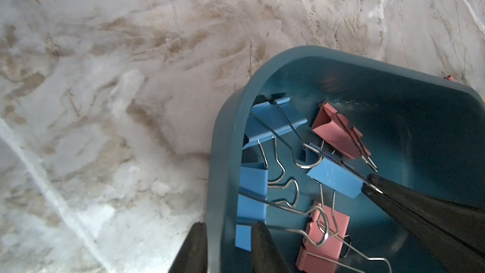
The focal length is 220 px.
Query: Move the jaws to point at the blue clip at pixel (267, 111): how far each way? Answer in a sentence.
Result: The lateral and vertical move bringing the gripper in line with the blue clip at pixel (267, 111) is 27 mm to the right and 12 mm up.
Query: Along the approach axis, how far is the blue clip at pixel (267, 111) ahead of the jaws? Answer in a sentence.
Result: The axial distance from the jaws to the blue clip at pixel (267, 111) is 81 mm.
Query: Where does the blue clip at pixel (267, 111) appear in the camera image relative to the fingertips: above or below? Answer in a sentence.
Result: The blue clip at pixel (267, 111) appears above the fingertips in the camera image.
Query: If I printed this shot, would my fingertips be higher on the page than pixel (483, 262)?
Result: Yes.
